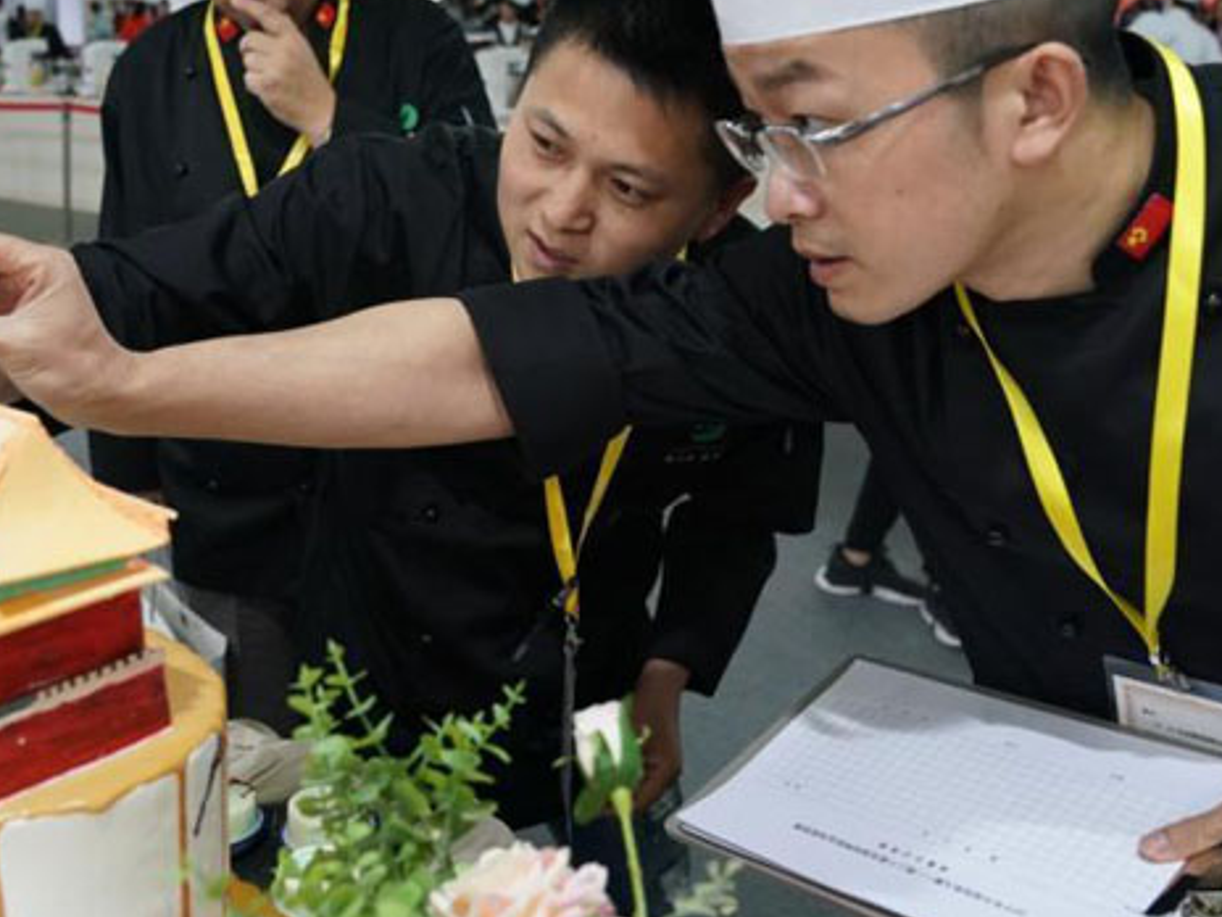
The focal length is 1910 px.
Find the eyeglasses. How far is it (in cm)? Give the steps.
Position in the image: (815, 143)
Opposite edges: (736, 159), (1031, 46)
Size in the image = √((1031 − 736)² + (159 − 46)²) = 316 px
Actual size ≈ 17.3 cm
Distance from the camera = focal length × actual size ÷ size in the image = 1910 × 17.3 ÷ 316 = 104.6 cm
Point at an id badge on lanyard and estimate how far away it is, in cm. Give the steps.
Position in the image: (1157, 675)
Opposite edges: (1162, 48), (1173, 739)
Size in the image = √((1173 − 1162)² + (739 − 48)²) = 691 px
Actual size ≈ 39.8 cm
Distance from the camera = focal length × actual size ÷ size in the image = 1910 × 39.8 ÷ 691 = 110.0 cm
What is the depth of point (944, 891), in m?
0.994
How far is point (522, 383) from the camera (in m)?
1.222
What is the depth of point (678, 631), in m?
1.464
